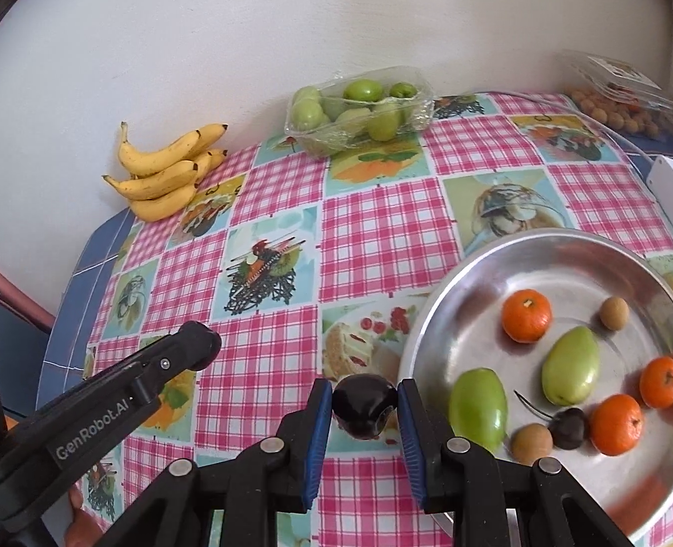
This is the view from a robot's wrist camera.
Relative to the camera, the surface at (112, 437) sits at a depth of 0.066 metres.
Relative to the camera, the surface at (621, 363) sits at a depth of 0.144 metres.
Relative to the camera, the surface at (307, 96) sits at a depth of 0.356 metres.
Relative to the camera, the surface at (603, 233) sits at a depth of 0.201 metres.
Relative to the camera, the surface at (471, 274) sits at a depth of 0.197 metres.
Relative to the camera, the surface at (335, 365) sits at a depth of 0.226 metres.
